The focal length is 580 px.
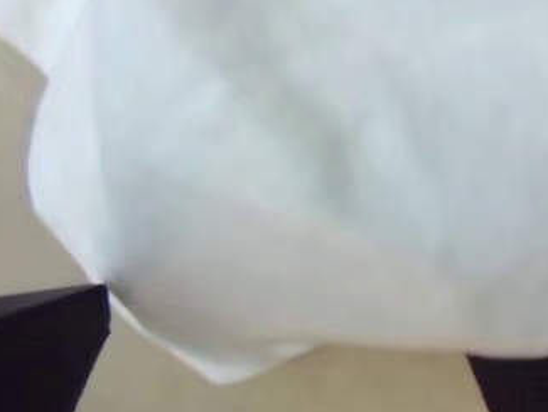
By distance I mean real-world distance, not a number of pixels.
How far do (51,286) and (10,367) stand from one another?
0.11 metres

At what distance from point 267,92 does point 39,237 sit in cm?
10.6

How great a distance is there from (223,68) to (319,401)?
97 mm

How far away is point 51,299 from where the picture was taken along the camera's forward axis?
8.5 centimetres

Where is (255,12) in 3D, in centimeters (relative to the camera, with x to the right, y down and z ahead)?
(-0.3, -3.2, 9.3)

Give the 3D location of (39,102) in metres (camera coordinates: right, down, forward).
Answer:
(-0.059, -0.025, 0.137)

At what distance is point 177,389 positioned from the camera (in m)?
0.18

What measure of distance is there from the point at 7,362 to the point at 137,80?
0.05 meters

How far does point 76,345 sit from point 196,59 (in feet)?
0.17

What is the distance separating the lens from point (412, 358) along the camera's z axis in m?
0.13

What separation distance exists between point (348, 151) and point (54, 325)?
0.181ft

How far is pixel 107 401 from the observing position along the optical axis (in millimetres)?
202

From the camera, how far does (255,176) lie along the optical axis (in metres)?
0.10

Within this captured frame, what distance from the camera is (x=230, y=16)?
9.3 centimetres

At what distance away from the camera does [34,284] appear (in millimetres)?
183

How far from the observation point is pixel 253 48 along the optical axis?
94mm

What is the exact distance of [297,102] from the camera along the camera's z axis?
0.311 feet

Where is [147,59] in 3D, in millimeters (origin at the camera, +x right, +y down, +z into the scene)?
(-22, -26, 99)
